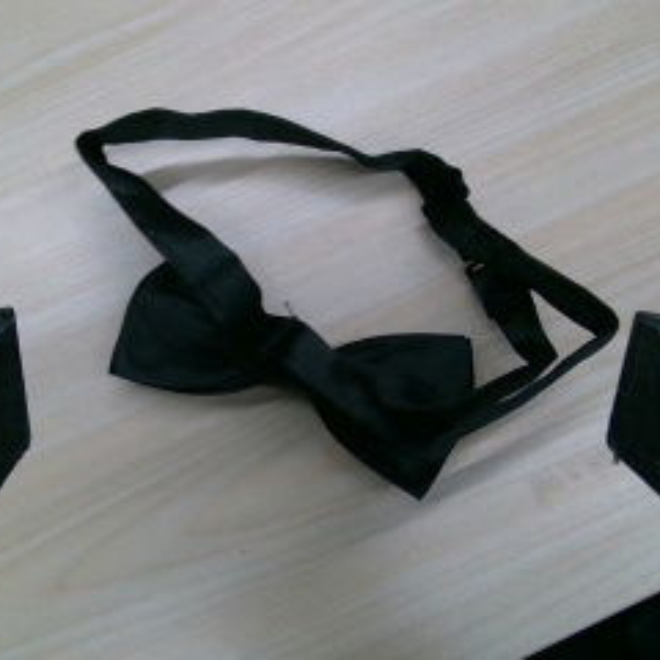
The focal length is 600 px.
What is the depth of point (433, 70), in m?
0.197
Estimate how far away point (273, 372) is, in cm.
16.4
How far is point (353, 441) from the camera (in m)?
0.166
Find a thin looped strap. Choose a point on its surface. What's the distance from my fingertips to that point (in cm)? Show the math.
Where the fingertips would meet: pixel (331, 341), depth ≈ 11.2 cm
Thin looped strap: pixel (400, 402), depth ≈ 15.4 cm
Forward = object depth - fingertip depth = 15.4 - 11.2 = 4.2 cm
Right of the fingertips ≈ 2.2 cm
Down from the fingertips ≈ 1.7 cm
Total distance = √(forward² + right² + down²) = √(4.2² + 2.2² + 1.7²) = 5.0 cm
